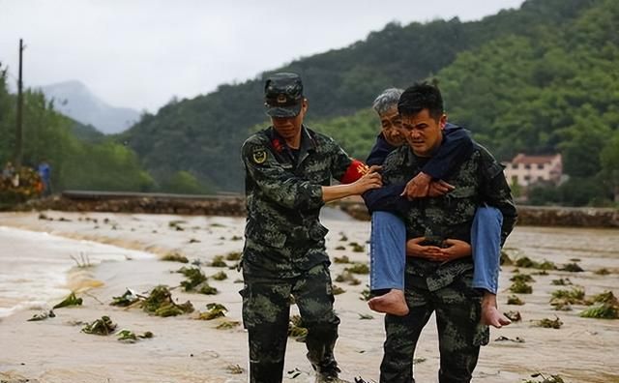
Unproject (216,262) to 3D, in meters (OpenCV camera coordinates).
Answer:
(-1.54, 1.17, 15.34)

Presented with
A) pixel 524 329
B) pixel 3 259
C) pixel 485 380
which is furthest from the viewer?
pixel 3 259

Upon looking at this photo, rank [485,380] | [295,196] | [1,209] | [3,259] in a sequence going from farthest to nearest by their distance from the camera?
[1,209] → [3,259] → [485,380] → [295,196]

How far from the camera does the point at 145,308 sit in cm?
966

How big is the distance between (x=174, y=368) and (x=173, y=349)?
779 mm

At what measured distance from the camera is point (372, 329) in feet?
27.6

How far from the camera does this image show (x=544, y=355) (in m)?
7.04

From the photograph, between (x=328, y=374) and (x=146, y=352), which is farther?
(x=146, y=352)

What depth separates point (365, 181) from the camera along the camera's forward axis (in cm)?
433

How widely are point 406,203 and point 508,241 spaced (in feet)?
79.2

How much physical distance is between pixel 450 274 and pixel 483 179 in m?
0.45

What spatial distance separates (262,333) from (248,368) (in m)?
1.48

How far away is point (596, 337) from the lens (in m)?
8.05

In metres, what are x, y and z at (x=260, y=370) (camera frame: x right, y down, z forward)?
(-0.27, 0.98, 5.07)

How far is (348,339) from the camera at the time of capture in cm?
774

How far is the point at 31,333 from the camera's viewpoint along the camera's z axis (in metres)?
8.23

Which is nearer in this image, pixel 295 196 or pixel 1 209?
pixel 295 196

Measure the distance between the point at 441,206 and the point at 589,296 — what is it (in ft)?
27.1

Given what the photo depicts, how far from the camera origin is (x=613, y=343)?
7.70m

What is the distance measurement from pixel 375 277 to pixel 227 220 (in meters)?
33.5

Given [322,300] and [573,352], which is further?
[573,352]

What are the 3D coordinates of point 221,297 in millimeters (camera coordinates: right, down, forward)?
(-1013, 1226, 10773)

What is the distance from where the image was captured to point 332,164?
5.20m
